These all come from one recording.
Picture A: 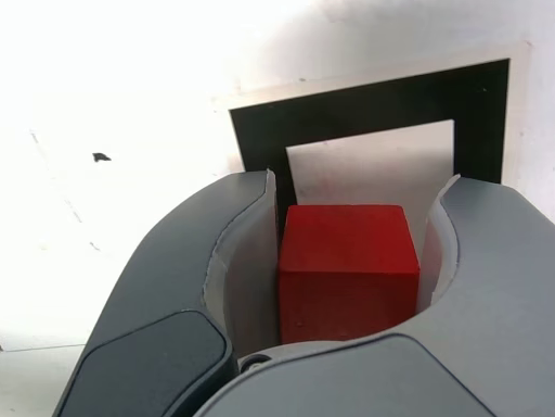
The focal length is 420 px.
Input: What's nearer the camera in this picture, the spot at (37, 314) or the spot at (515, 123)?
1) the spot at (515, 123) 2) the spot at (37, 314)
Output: 1) the spot at (515, 123)
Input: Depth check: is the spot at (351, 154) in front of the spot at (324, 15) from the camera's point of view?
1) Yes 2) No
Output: 2) No
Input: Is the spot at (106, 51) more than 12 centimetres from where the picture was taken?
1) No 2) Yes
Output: 2) Yes
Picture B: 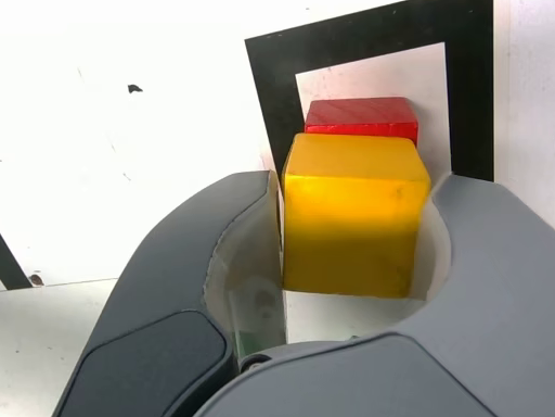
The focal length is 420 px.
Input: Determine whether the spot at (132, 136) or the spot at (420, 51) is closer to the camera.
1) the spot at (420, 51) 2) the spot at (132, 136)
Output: 1) the spot at (420, 51)
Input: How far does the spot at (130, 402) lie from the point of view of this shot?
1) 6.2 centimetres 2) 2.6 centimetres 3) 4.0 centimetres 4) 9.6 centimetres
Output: 1) 6.2 centimetres
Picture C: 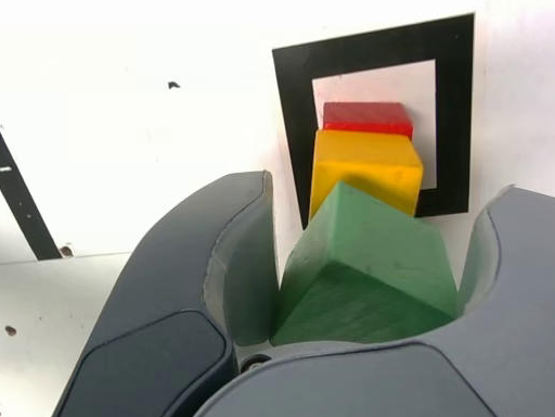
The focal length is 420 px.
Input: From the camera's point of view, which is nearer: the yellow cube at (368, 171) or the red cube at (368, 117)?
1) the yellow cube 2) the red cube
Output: 1) the yellow cube
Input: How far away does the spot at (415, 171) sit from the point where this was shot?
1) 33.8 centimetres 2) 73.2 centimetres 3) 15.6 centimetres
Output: 3) 15.6 centimetres
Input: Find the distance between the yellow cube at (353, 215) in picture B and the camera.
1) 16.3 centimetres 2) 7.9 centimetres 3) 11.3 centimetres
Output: 3) 11.3 centimetres
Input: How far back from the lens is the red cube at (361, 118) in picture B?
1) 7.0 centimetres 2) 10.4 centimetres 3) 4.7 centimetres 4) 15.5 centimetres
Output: 4) 15.5 centimetres
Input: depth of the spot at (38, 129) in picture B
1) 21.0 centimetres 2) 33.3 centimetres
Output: 1) 21.0 centimetres
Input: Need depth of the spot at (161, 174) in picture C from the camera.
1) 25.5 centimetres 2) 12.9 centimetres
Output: 1) 25.5 centimetres
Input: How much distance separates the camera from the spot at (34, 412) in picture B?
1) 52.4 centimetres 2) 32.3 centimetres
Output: 2) 32.3 centimetres
